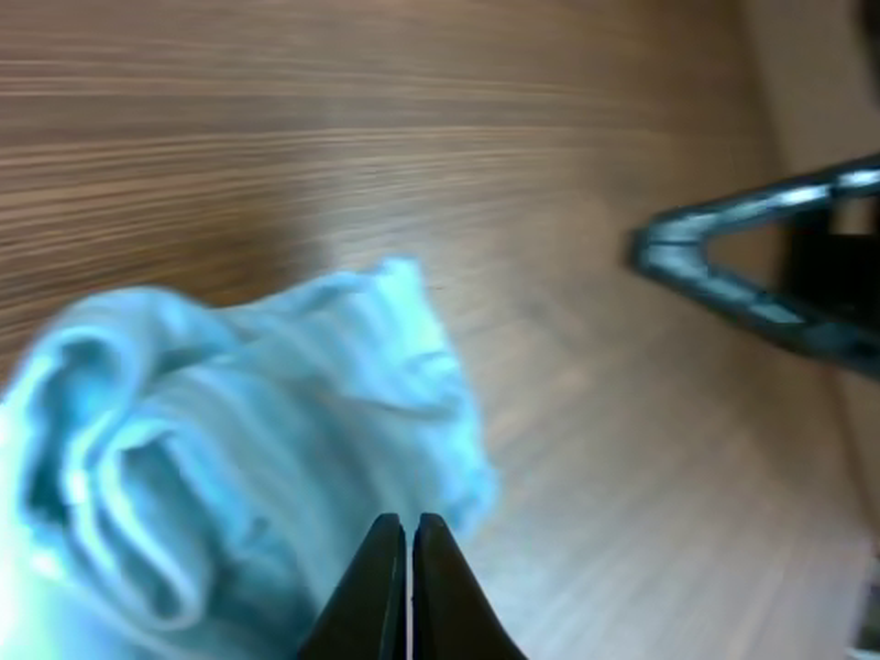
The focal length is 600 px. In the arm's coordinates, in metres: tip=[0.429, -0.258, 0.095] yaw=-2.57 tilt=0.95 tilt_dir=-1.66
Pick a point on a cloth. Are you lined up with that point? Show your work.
Cloth: pixel (131, 519)
Going straight down, the gripper lands at: (237, 519)
Error right in the picture: about -0.024 m
Error up in the picture: about 0.000 m
Picture right, in the arm's axes = (cos(yaw), sin(yaw)) = (cos(-2.57), sin(-2.57)) = (-0.841, -0.541)
Picture up, in the arm's axes = (-sin(yaw), cos(yaw)) = (0.541, -0.841)
Move = error right * picture right + error up * picture up = -0.024 * (-0.841, -0.541) + 0.000 * (0.541, -0.841) = (0.020, 0.013) m
Target = tip + move = (0.429, -0.258) + (0.020, 0.013) = (0.449, -0.245) m
Length of the move = sqrt(0.020^2 + 0.013^2) = 0.024 m
Lined up (within 0.02 m)? 0.024 >= 0.02, so no
